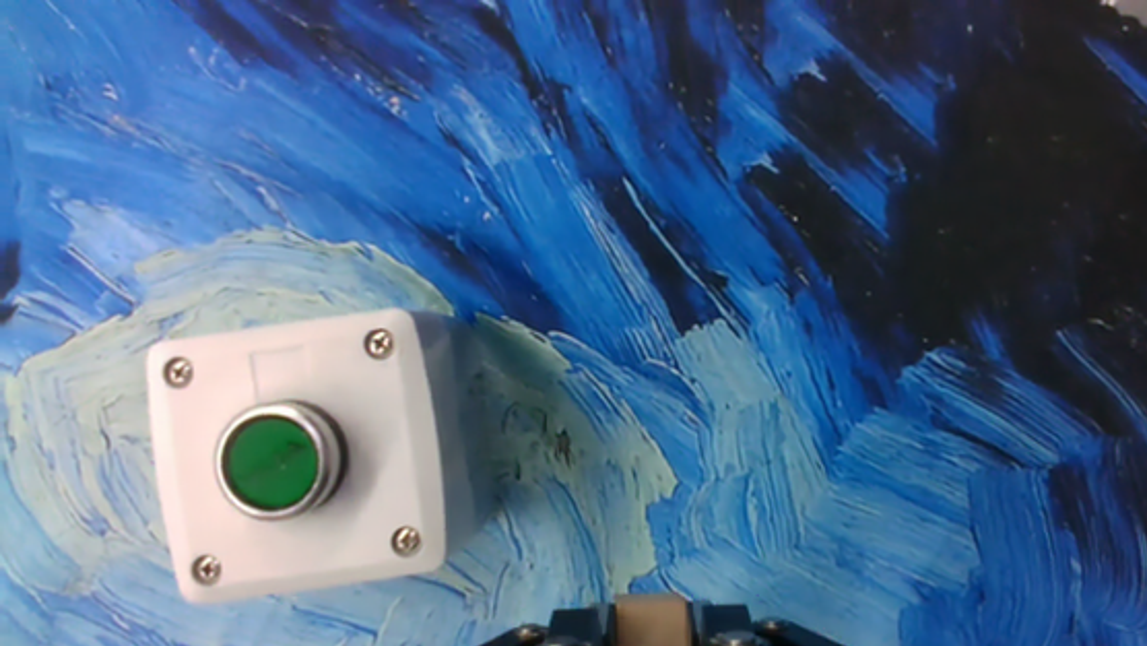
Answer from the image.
Query: Can you estimate how wide the green round button actually is?
[1] 0.022 m
[2] 0.011 m
[3] 0.006 m
[4] 0.044 m
Result: 1
Query: Range to the green round button?
[1] 0.105 m
[2] 1.006 m
[3] 0.223 m
[4] 0.473 m
Result: 3
